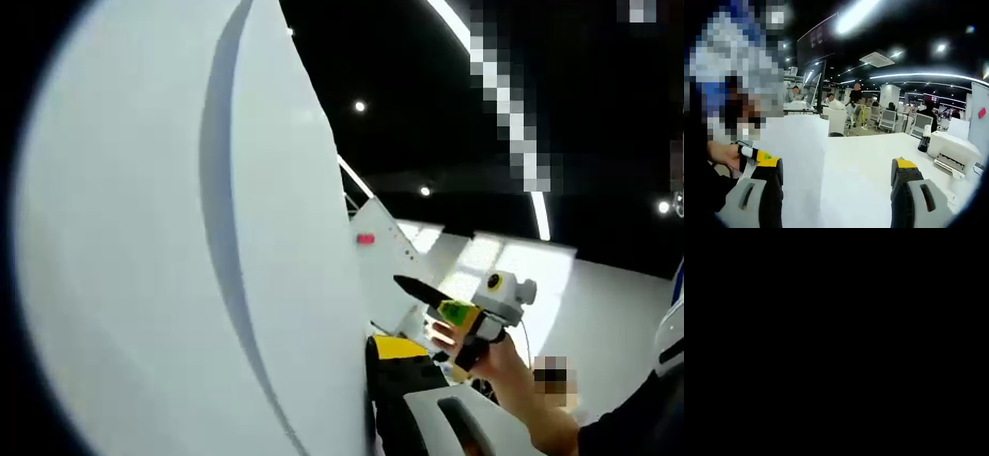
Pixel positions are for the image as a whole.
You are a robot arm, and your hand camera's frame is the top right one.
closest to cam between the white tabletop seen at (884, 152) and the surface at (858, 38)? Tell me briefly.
Looks like the white tabletop seen at (884, 152).

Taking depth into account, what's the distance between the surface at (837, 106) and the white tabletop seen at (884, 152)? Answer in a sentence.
It's about 1.65 m.

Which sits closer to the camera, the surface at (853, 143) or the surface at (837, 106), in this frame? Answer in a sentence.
The surface at (853, 143) is closest.

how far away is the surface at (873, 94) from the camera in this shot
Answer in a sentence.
The depth is 5.12 m.

